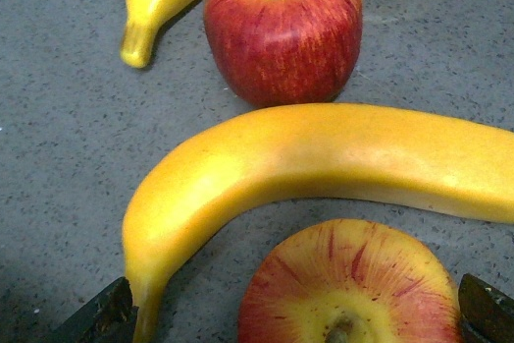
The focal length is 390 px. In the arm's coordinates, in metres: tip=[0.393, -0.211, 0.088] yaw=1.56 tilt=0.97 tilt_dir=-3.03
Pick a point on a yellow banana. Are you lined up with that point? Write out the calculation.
Yellow banana: pixel (331, 169)
Going straight down, the gripper lands at: (288, 291)
Offset right in the picture ≈ 0.016 m
Offset up in the picture ≈ 0.050 m
Picture right, in the arm's axes = (cos(yaw), sin(yaw)) = (cos(1.56), sin(1.56)) = (0.011, 1.000)
Picture up, in the arm's axes = (-sin(yaw), cos(yaw)) = (-1.000, 0.011)
Move = offset right · picture right + offset up · picture up = 0.016 · (0.011, 1.000) + 0.050 · (-1.000, 0.011) = (-0.050, 0.017) m
Goal = tip + move = (0.393, -0.211) + (-0.050, 0.017) = (0.343, -0.194) m
Distance to move = √((-0.050)² + 0.017²) = 0.053 m
Lined up (within 0.02 m)? 0.053 ≥ 0.02, so no
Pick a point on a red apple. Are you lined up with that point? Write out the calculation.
Red apple: pixel (356, 325)
Going straight down, the gripper lands at: (288, 291)
Offset right in the picture ≈ 0.019 m
Offset up in the picture ≈ -0.010 m
Picture right, in the arm's axes = (cos(yaw), sin(yaw)) = (cos(1.56), sin(1.56)) = (0.011, 1.000)
Picture up, in the arm's axes = (-sin(yaw), cos(yaw)) = (-1.000, 0.011)
Move = offset right · picture right + offset up · picture up = 0.019 · (0.011, 1.000) + (-0.010) · (-1.000, 0.011) = (0.010, 0.019) m
Goal = tip + move = (0.393, -0.211) + (0.010, 0.019) = (0.403, -0.192) m
Distance to move = √(0.010² + 0.019²) = 0.021 m
Lined up (within 0.02 m)? 0.021 ≥ 0.02, so no
